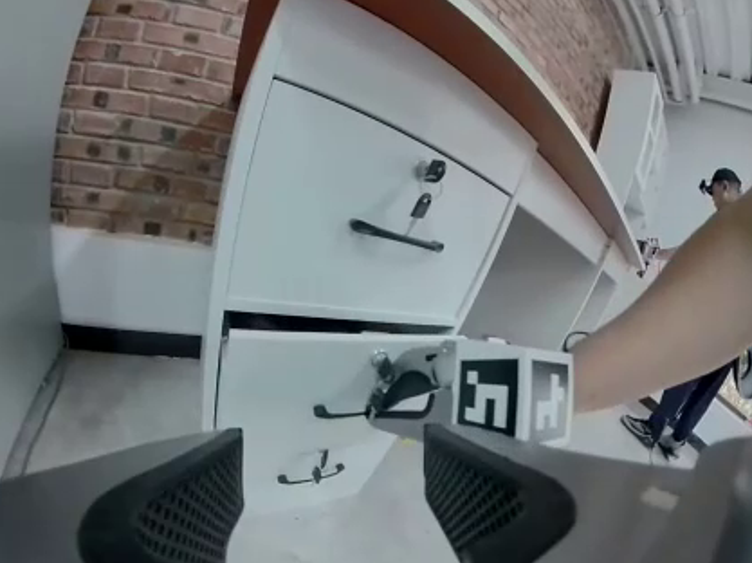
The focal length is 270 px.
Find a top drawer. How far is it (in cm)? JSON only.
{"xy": [330, 166], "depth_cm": 20.8}
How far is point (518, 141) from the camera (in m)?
0.266
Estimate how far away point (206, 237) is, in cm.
68.7
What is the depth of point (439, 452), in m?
0.081
